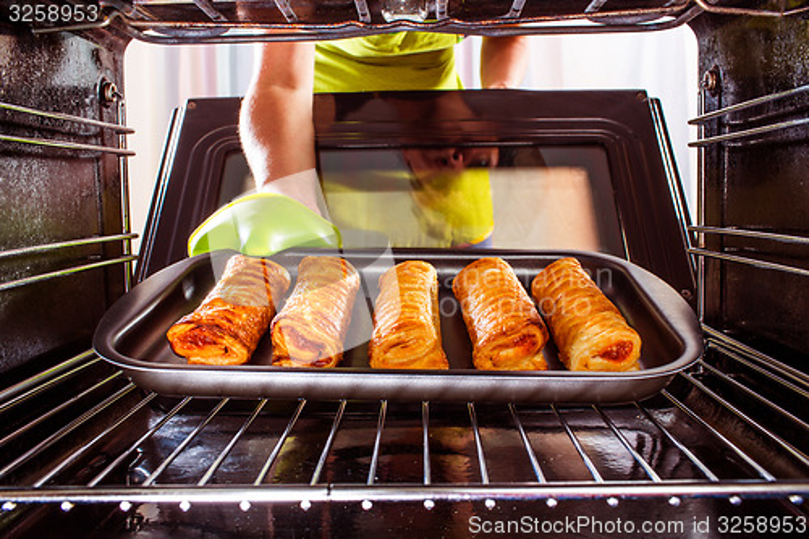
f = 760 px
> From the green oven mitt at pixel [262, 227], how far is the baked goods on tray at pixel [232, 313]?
Best guess: 89mm.
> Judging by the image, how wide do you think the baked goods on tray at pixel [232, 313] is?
Probably around 48mm.
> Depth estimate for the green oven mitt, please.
That's 598mm.
